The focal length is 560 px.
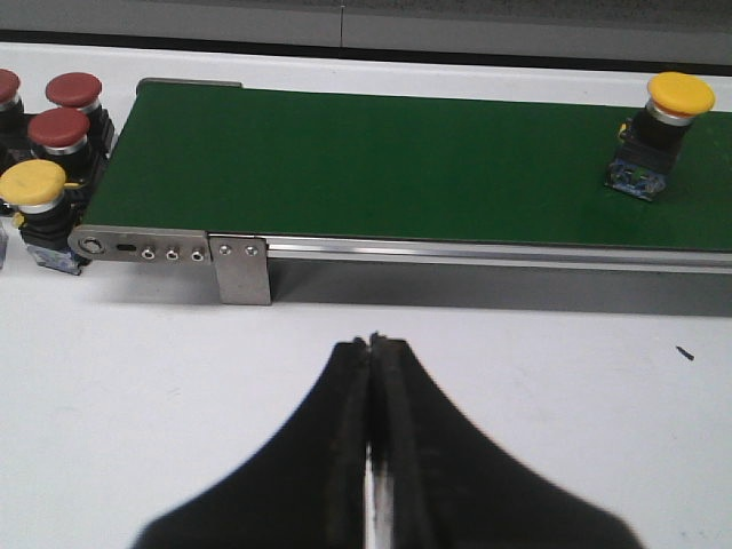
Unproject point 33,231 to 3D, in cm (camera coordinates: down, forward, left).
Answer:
(-1.1, 36.9, 21.7)

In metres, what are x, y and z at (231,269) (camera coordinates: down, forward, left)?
(0.013, 0.358, 0.086)

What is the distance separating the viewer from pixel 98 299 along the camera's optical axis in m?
0.384

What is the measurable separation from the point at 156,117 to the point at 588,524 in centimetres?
40.7

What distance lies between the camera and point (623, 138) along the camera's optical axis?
0.372 metres

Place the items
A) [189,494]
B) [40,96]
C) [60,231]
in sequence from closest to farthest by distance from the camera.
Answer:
[189,494] < [60,231] < [40,96]

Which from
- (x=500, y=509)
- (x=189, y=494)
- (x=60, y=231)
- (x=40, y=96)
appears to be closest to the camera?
(x=500, y=509)

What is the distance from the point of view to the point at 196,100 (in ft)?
1.385

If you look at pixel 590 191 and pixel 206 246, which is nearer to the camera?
pixel 206 246

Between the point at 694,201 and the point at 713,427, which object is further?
the point at 694,201

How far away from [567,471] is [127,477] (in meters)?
0.249

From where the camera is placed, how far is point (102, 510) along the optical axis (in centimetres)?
29.9

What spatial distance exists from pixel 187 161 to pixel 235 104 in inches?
2.75

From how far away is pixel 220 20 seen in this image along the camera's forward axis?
57.5 cm

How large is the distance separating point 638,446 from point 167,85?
41.0 centimetres

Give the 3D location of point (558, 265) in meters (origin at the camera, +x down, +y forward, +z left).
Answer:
(0.011, 0.359, -0.123)

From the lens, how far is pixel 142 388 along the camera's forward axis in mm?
345

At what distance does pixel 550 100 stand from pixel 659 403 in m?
0.328

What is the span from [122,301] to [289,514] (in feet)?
1.183

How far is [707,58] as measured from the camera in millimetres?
620

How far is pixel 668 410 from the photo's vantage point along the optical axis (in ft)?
1.181

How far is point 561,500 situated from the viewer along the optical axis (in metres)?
0.063

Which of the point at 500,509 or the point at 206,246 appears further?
the point at 206,246
